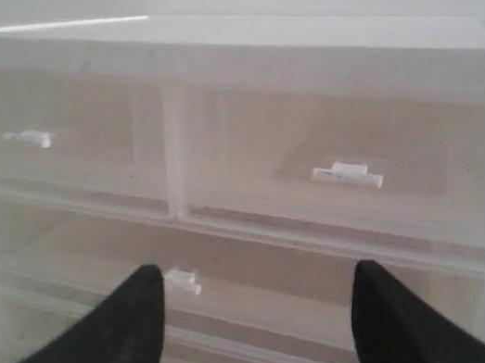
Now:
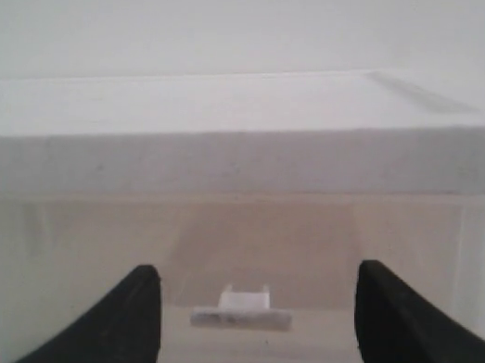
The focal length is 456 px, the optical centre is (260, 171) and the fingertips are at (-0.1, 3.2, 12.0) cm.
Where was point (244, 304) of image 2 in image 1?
[349, 169]
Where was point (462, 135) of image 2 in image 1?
out of view
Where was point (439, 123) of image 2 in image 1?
out of view
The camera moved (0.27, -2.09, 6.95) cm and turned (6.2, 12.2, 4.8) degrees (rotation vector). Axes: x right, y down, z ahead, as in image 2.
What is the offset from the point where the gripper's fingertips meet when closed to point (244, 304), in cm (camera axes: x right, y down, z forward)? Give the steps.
Match in image 1: (349, 169)
Lens distortion: small
With the camera's turn undone = (349, 169) rotated by (-6.2, -12.2, -4.8) degrees = (253, 215)
Shift in y = 215 - 304 = -89 px
Pixels from centre = 215 - 171 = 44 px
Depth = (focal length * move down - pixels from centre * move ahead) / shift = (456 * (-2.09) - 44 * 6.95) / (-89) = (-953.04 - 305.8) / (-89) = -1258.84 / (-89) = 14.1 cm
Right of the camera = (x - centre x) * depth / focal length = (244 - 260) * 14.1 / 456 = -0.5 cm
Down from the camera = (y - centre y) * depth / focal length = (304 - 171) * 14.1 / 456 = 4.1 cm
Offset = (right, down, depth) - fingertips = (-0.5, 4.1, 14.1) - (-0.1, 3.2, 12.0) = (-0.4, 0.9, 2.1) cm
Between the fingers? no
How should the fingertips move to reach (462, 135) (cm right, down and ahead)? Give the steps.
Match in image 1: out of view, so can't triangulate
Depth ≈ 12.0 cm
Right of the camera = (x - centre x) * depth / focal length = (462 - 260) * 12.0 / 456 = 5.3 cm
Down from the camera = (y - centre y) * depth / focal length = (135 - 171) * 12.0 / 456 = -0.9 cm
Offset = (right, down, depth) - fingertips = (5.3, -0.9, 12.0) - (-0.1, 3.2, 12.0) = (5.4, -4.1, 0.0) cm
Between the fingers? no
